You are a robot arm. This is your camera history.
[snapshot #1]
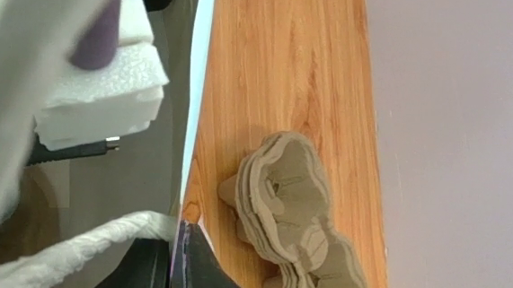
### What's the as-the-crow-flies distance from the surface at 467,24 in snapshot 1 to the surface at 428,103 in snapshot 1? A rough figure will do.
10 centimeters

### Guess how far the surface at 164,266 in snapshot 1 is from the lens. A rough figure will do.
11 centimeters

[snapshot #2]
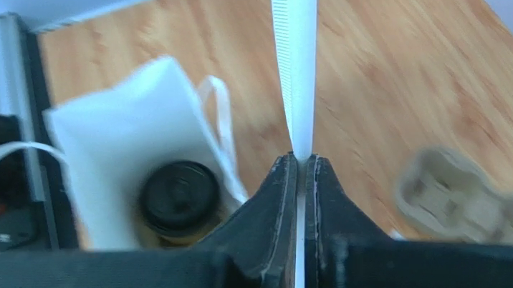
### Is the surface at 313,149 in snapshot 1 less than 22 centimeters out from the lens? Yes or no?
No

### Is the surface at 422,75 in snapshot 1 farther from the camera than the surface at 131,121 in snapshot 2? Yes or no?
Yes

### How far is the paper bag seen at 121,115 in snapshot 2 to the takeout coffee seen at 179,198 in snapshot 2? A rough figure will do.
12 centimeters

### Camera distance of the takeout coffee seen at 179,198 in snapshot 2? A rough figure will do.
51 centimeters

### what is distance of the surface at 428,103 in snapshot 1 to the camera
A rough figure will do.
74 centimeters

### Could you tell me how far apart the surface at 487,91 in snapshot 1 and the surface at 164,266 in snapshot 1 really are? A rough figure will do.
65 centimeters

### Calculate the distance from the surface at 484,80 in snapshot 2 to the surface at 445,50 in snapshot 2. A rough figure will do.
8 centimeters

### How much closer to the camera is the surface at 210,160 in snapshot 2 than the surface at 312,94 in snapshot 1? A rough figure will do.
11 centimeters

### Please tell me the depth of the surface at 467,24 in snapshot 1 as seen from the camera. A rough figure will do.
71 centimeters

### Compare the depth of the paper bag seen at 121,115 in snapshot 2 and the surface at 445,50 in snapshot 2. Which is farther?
The surface at 445,50 in snapshot 2

